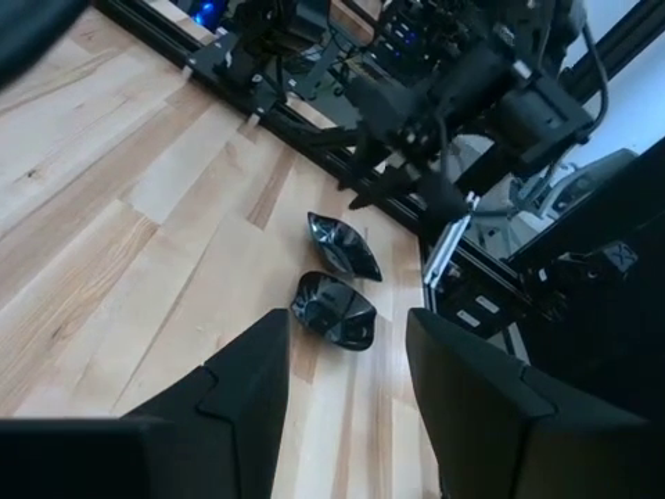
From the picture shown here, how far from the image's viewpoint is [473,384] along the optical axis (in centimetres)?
7.4

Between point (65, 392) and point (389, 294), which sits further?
point (389, 294)

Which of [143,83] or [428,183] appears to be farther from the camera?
[143,83]

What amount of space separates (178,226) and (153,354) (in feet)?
0.445

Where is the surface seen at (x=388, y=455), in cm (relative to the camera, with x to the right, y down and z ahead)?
(4.7, 17.3, 37.8)

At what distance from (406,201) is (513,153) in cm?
31.3

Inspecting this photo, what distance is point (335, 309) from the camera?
41.9cm

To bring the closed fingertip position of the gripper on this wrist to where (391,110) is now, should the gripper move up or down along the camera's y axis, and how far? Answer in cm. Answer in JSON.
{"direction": "up", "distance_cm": 14.3}

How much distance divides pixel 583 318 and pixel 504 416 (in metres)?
0.855

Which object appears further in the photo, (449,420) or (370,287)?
(370,287)

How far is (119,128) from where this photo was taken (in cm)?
44.3

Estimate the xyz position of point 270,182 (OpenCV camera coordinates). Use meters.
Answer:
(-0.077, -0.083, 0.553)

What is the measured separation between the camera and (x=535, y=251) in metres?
2.810

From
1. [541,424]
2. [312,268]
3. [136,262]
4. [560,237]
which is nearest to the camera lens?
[541,424]

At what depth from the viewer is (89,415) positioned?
254mm

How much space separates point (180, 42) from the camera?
2.032 ft

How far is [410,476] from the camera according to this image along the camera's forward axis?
37.8 cm

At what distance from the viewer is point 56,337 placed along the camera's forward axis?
0.270m

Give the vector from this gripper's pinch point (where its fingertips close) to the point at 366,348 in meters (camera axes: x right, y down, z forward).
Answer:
(0.027, 0.073, 0.312)

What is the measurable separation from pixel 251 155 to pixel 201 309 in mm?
267

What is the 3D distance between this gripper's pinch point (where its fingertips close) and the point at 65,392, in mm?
225

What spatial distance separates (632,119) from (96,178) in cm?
370.9

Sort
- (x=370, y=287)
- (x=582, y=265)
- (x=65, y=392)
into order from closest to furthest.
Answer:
1. (x=65, y=392)
2. (x=370, y=287)
3. (x=582, y=265)

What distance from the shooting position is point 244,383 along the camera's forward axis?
0.221 ft

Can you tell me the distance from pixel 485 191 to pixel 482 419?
623mm

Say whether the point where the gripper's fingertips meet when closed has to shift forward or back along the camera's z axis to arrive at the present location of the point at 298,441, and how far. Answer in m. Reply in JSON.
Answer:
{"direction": "forward", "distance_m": 0.222}

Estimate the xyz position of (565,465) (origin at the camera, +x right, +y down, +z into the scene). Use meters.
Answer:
(0.027, 0.025, 0.052)
